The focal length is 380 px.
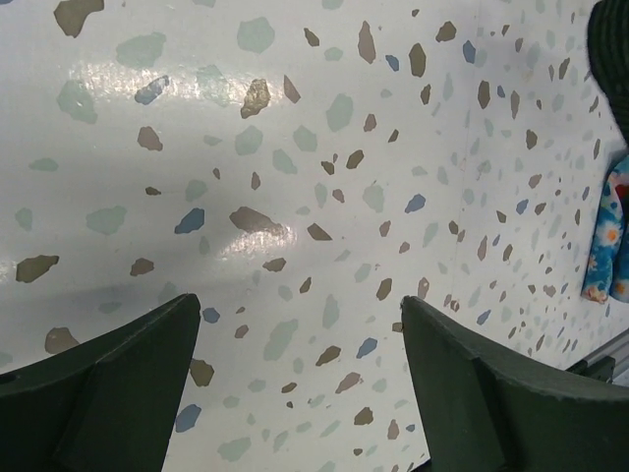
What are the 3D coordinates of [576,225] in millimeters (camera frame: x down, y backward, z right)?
(-14, -400, 270)

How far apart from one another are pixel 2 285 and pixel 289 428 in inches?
6.76

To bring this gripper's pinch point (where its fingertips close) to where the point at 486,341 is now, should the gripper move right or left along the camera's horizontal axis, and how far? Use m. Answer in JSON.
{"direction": "right", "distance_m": 0.050}

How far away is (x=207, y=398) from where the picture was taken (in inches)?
7.95

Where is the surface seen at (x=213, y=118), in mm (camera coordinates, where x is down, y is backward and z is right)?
(-54, -172, -48)

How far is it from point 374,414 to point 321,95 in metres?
0.224

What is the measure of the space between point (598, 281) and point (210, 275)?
44.3cm

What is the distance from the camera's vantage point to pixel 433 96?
9.66 inches

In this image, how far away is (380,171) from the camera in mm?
234

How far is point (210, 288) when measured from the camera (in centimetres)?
18.9

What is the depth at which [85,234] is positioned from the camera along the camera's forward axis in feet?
0.507

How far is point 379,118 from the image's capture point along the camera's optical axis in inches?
8.84

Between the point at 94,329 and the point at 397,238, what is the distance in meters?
0.179

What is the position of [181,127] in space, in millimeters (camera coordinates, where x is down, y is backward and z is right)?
(-48, -165, -61)

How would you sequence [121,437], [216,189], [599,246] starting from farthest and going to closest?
1. [599,246]
2. [216,189]
3. [121,437]

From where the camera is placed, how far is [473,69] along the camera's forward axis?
26.0 cm

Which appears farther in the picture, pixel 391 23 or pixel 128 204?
pixel 391 23

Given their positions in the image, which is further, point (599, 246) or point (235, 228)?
point (599, 246)

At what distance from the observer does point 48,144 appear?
0.141 meters

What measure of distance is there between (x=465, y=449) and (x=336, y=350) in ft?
0.541

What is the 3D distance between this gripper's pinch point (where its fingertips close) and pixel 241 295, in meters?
0.062

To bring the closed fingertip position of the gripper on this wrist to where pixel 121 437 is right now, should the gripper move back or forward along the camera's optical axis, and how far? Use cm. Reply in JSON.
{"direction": "back", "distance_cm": 6.1}

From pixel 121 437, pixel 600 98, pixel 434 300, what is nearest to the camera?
pixel 121 437

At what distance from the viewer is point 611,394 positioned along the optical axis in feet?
0.187

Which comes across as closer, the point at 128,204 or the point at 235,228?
the point at 128,204

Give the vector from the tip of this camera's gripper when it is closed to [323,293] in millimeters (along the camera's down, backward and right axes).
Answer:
(8, -82, 10)

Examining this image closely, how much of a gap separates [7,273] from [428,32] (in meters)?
0.247
